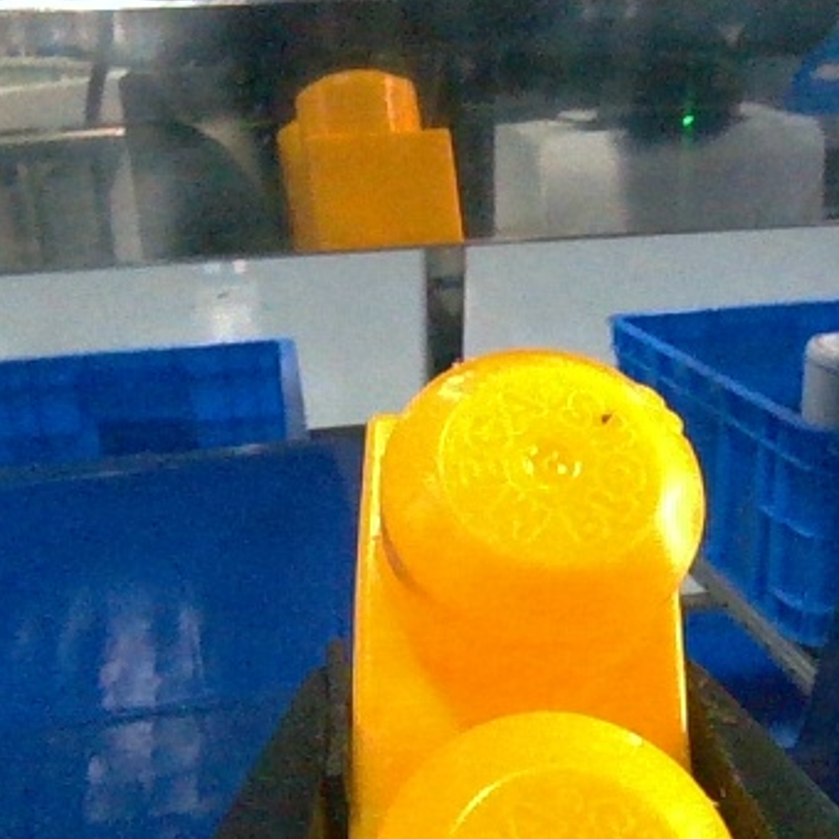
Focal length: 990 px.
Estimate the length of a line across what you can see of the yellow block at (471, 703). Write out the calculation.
Physical size ≈ 2.7 cm
Edges: (354, 703), (684, 703)
Apparent size = 684 - 354 = 330 px
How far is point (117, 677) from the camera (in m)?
0.607
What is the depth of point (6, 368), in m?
0.964
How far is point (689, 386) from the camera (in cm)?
83.8
